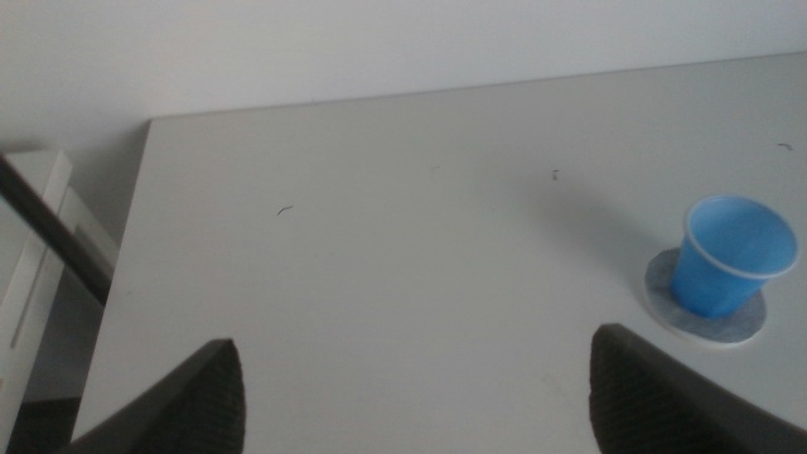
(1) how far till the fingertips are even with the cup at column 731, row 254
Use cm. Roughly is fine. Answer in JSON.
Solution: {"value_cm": 27}
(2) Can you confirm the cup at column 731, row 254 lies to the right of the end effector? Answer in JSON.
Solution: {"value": true}
